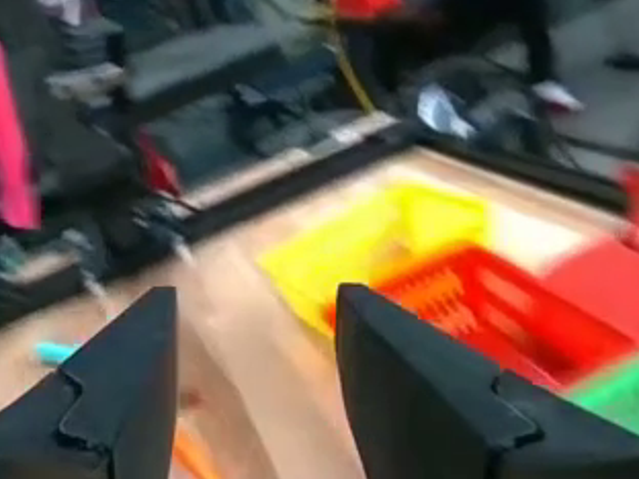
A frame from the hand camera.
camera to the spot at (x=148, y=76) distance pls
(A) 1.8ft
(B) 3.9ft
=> B
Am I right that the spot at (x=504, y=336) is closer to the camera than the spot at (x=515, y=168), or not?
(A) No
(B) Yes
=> B
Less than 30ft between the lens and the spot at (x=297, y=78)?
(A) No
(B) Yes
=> B
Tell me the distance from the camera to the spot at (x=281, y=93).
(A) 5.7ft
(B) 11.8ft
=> B
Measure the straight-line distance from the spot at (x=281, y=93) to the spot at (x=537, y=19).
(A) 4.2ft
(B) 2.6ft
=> A
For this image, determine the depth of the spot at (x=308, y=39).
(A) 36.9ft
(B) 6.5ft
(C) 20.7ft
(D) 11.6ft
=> D
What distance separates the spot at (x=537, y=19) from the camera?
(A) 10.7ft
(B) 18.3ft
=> A
